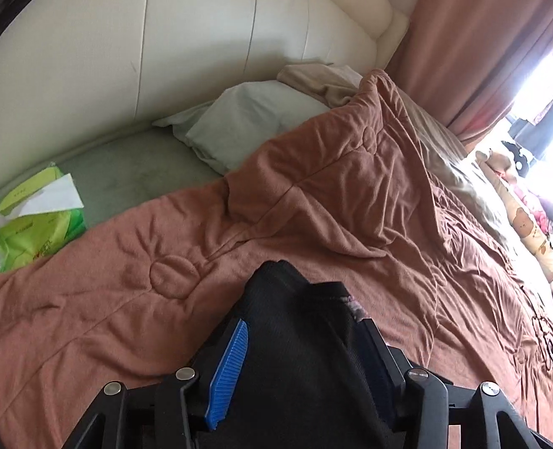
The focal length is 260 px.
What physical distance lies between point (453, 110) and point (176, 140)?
4.586 feet

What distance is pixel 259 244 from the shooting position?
0.305 metres

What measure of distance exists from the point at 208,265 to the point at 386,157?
34.1 centimetres

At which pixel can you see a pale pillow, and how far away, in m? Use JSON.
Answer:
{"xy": [247, 121], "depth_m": 0.369}

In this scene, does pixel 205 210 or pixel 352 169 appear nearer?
pixel 205 210

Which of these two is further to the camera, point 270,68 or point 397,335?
point 270,68

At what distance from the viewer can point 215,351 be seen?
86mm

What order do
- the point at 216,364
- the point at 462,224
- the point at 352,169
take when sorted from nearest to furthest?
the point at 216,364 < the point at 352,169 < the point at 462,224

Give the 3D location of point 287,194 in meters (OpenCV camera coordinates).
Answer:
(0.013, -0.038, 0.322)

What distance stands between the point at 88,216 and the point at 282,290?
0.813ft

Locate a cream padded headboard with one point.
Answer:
(130, 50)

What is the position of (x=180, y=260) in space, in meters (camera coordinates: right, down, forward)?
(-0.099, 0.035, 0.250)

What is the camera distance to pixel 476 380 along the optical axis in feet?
0.903

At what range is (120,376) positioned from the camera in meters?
0.151

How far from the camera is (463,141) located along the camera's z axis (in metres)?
1.097

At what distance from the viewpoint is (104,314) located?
18.1 centimetres

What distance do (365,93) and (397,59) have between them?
114.1 cm

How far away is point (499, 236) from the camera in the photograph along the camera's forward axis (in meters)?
0.708

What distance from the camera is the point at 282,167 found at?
334 millimetres

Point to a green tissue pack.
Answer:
[29, 222]
